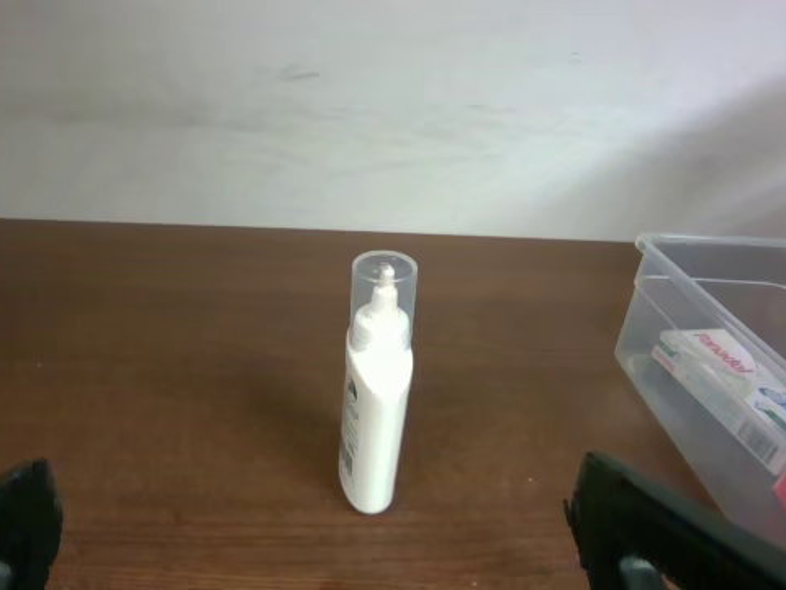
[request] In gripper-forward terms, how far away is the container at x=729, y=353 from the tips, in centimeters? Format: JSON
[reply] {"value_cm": 17.3}
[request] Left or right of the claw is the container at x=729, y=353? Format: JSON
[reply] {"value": "right"}
